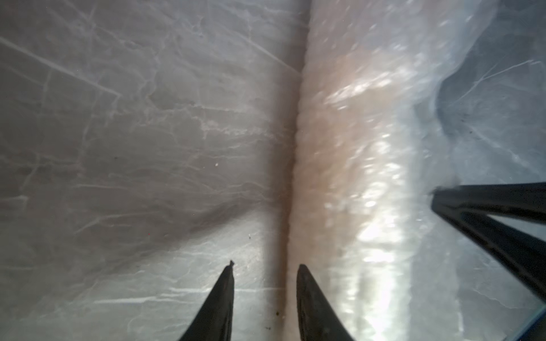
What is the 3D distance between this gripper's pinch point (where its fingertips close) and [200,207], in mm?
60

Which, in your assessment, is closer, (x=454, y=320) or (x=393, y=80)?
(x=393, y=80)

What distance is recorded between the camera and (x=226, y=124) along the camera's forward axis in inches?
4.98

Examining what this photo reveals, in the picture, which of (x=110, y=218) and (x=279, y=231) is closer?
(x=110, y=218)

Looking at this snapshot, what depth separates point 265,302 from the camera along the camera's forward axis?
0.467 feet

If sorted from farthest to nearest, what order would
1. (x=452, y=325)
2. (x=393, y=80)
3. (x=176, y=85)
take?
(x=452, y=325) → (x=176, y=85) → (x=393, y=80)

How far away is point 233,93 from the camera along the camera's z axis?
0.414 ft

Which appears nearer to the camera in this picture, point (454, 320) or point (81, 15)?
point (81, 15)

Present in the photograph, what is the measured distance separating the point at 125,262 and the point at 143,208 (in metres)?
0.032

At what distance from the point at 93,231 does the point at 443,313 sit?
317 mm

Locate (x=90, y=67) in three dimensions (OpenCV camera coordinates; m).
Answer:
(-0.098, -0.052, 0.105)

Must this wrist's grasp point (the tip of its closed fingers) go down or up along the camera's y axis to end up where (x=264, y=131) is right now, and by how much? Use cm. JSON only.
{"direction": "up", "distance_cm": 7.4}

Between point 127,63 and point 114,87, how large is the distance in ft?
0.048

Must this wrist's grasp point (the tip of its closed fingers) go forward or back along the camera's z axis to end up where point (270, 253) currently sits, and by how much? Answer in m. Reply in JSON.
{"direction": "forward", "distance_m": 0.046}

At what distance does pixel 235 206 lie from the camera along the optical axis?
132 mm

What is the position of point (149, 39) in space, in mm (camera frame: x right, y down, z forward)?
(-70, -70, 112)

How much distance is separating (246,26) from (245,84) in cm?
3.5

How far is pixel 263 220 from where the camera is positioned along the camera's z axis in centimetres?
13.8

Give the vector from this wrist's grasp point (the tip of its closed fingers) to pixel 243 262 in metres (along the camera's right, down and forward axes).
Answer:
(-0.018, 0.013, 0.041)

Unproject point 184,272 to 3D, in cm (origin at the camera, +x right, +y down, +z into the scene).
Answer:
(-5.5, 6.4, 12.5)

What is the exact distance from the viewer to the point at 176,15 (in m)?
0.115

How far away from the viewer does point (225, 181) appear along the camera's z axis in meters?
0.129

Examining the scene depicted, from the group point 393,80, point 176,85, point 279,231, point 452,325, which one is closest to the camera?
point 393,80

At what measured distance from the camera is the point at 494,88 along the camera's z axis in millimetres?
199

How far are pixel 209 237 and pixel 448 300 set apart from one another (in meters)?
0.254

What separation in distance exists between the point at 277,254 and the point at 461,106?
8.74 inches

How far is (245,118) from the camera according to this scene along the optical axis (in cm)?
12.9
